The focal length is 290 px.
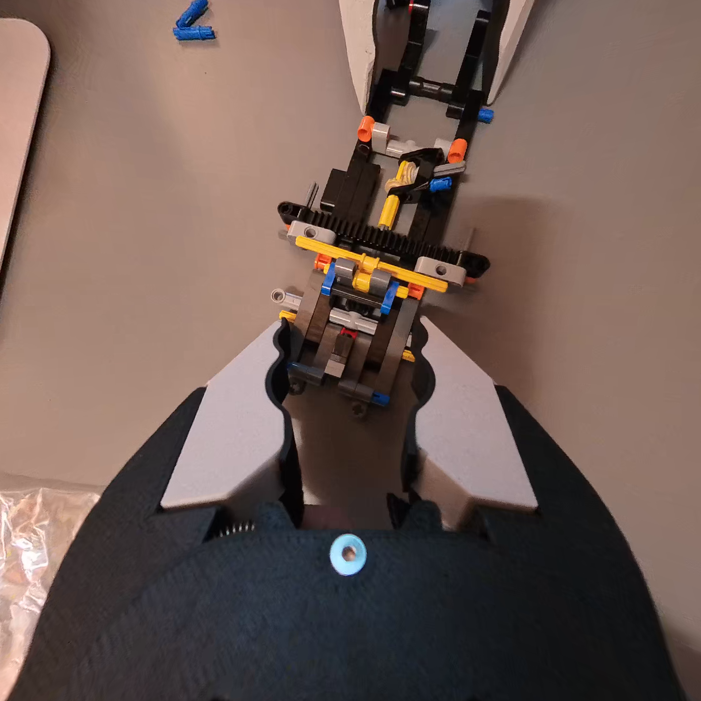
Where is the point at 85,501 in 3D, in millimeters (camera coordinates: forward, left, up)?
(153, 138, -78)

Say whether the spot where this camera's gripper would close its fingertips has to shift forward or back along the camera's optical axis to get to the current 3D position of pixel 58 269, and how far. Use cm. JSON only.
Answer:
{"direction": "forward", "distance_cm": 1.9}

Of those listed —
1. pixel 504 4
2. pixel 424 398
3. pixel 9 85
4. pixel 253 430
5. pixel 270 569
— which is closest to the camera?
pixel 270 569

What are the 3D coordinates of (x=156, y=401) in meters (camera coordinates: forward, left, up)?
(0.157, 0.104, -0.027)

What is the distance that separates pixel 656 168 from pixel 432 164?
4.68 inches

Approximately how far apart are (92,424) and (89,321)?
5.7 cm

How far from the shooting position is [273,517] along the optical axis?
0.057 meters

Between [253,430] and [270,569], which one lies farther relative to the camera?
[253,430]

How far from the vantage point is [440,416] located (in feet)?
0.264

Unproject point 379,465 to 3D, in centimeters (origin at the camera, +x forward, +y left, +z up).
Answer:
(14.6, -1.4, -5.7)

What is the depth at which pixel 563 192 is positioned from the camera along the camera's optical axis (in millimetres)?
154

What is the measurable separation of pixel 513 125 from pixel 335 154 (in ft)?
0.324

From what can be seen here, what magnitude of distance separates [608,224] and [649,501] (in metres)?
0.135

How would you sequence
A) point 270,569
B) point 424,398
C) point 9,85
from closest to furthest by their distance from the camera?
point 270,569 → point 424,398 → point 9,85

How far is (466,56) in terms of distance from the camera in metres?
0.158

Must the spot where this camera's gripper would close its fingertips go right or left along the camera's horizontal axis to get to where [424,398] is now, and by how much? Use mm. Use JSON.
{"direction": "right", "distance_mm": 25}

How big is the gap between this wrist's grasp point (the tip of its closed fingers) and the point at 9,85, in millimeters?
262

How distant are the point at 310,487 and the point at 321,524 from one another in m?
0.018

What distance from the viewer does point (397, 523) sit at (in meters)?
0.140

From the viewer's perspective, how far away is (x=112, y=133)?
17.8 centimetres

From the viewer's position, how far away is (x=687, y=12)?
160 mm

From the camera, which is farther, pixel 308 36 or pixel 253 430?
pixel 308 36

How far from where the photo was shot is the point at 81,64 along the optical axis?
0.185 meters

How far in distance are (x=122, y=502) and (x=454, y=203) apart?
0.180 meters

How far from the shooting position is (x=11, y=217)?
0.566ft

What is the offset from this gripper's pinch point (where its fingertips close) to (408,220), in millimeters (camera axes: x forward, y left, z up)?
(6, -31, 54)

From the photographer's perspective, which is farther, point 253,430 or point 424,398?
point 424,398
